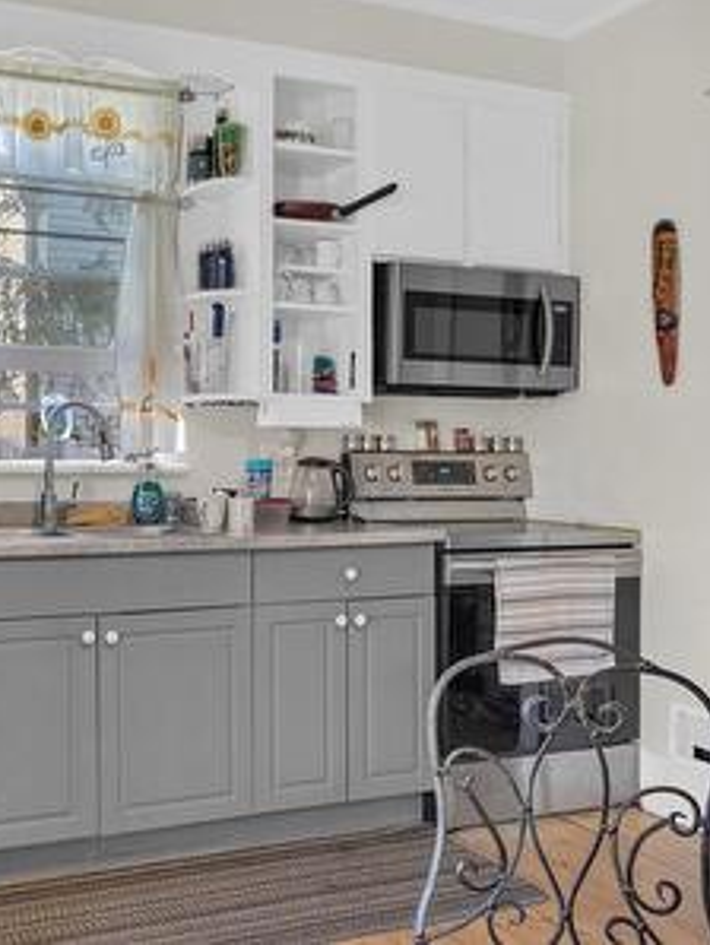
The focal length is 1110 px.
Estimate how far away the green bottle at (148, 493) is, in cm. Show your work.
Edges: (148, 461), (148, 526)
True size ≈ 20.6 cm
Size in the image = 526 − 461 = 65 px
Depth = focal length × true size ÷ size in the image = 1110 × 20.6 ÷ 65 = 351.8 cm
